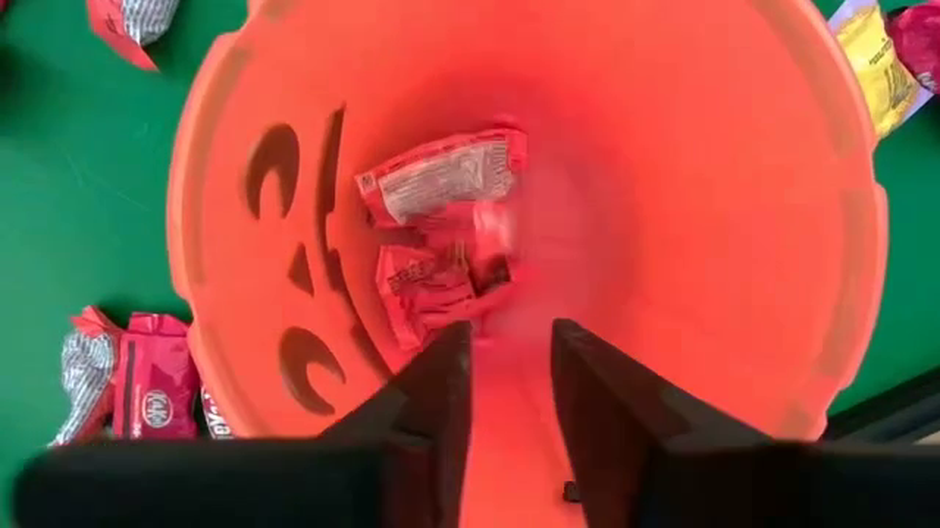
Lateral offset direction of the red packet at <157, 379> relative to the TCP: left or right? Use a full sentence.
To center on the red packet at <157, 379>, the arm must translate left.
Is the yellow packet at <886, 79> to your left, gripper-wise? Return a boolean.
False
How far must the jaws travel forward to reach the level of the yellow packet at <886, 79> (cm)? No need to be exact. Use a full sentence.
The approach-axis offset between the TCP and the yellow packet at <886, 79> is 15 cm.
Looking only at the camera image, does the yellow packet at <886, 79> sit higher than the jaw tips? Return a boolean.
True.
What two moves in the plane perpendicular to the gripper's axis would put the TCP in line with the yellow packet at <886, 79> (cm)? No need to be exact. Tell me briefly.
Move 19 cm right and 6 cm up.
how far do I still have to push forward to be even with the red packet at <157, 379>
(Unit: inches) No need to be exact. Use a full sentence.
In the gripper's forward direction, the gap from the tips to the red packet at <157, 379> measures 4 in.
